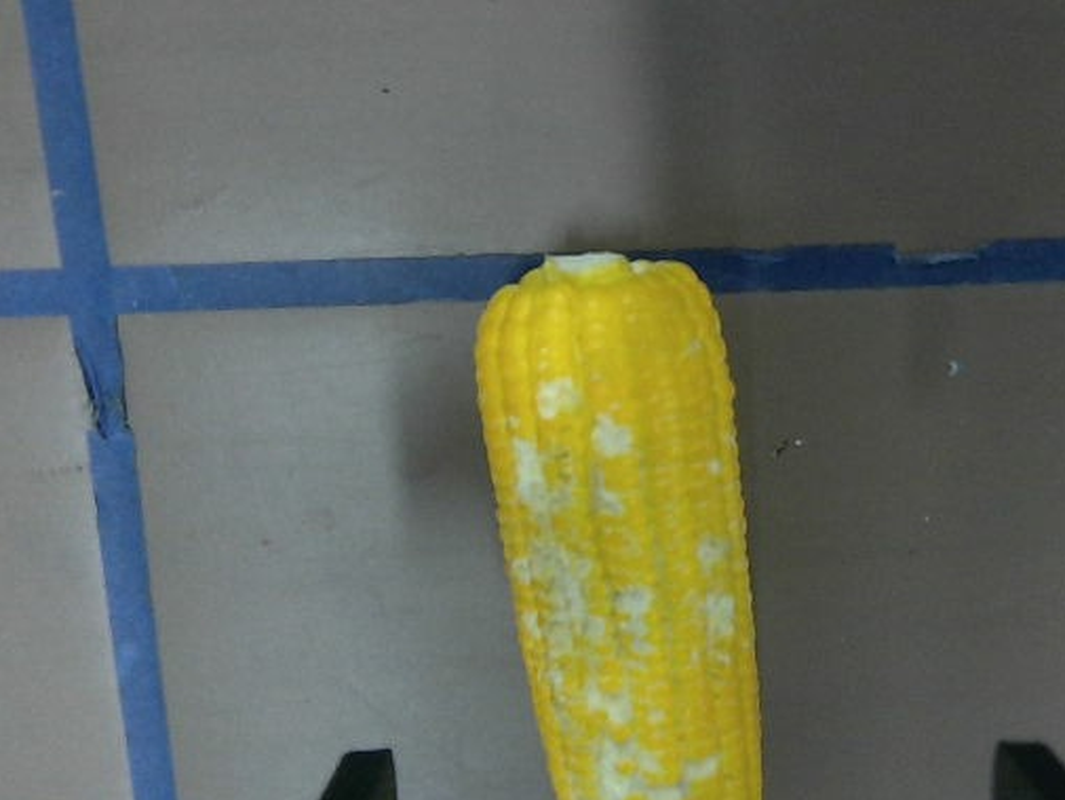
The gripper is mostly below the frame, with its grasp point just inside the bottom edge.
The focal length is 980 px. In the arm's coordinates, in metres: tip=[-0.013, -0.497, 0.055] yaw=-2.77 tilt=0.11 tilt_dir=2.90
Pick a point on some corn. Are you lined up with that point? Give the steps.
Corn: at (597, 357)
Where the gripper would land: (662, 693)
Offset right in the image ≈ -0.011 m
Offset up in the image ≈ 0.065 m
Image right, in the arm's axes = (cos(yaw), sin(yaw)) = (cos(-2.77), sin(-2.77)) = (-0.932, -0.363)
Image up, in the arm's axes = (-sin(yaw), cos(yaw)) = (0.363, -0.932)
Move = offset right × image right + offset up × image up = -0.011 × (-0.932, -0.363) + 0.065 × (0.363, -0.932) = (0.034, -0.057) m
Goal = tip + move = (-0.013, -0.497) + (0.034, -0.057) = (0.021, -0.554) m
Distance to move = √(0.034² + (-0.057)²) = 0.066 m
Lined up (within 0.02 m)? 0.066 ≥ 0.02, so no
